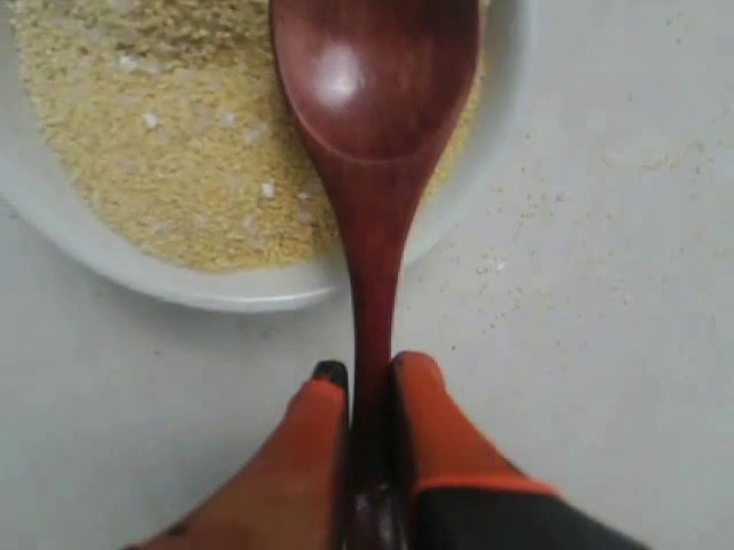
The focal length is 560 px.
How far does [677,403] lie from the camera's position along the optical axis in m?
0.291

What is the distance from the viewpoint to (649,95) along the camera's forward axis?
207 millimetres

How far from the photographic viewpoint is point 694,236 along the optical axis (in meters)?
0.242

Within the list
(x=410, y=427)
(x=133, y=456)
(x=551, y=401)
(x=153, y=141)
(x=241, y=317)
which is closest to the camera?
(x=410, y=427)

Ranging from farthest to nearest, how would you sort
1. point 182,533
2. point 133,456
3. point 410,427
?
point 133,456 > point 410,427 > point 182,533

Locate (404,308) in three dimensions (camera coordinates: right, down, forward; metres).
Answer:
(0.016, 0.023, 0.229)

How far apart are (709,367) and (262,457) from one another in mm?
276

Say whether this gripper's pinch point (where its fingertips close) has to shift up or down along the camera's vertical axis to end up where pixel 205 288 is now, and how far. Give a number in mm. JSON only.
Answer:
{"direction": "up", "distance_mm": 24}

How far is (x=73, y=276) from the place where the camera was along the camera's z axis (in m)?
0.195

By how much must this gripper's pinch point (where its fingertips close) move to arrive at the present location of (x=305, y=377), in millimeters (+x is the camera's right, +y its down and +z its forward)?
(-26, 19, 115)

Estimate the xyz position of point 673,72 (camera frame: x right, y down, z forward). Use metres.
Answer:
(0.110, -0.064, 0.205)

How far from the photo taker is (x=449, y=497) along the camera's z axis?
0.070 m

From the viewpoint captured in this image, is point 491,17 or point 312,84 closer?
point 312,84

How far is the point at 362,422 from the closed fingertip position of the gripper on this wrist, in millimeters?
12

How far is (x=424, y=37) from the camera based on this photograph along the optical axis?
4.06 inches

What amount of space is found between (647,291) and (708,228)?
3.6 centimetres

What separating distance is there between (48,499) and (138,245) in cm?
16.3

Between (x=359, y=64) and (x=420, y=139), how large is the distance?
18 mm

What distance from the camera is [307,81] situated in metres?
0.102

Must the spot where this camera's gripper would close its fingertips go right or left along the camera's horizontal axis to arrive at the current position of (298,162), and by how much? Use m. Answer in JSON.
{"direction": "left", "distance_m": 0.018}

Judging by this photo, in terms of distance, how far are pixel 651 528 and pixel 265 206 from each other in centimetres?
32.9

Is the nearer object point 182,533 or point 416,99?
point 182,533

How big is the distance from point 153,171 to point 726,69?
202 millimetres

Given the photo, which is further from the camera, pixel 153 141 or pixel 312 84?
pixel 153 141

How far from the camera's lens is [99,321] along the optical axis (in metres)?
0.204

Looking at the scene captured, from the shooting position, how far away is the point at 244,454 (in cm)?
24.8

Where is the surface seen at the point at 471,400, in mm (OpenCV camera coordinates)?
(49, 69, 261)
